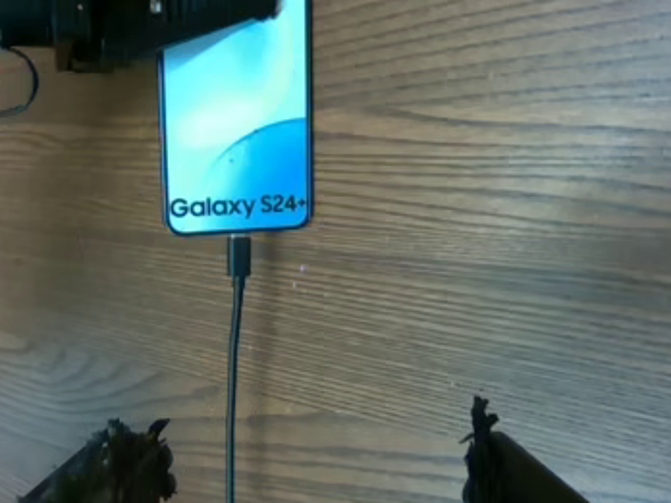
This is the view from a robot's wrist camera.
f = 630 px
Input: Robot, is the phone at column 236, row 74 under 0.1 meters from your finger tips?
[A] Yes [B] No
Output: B
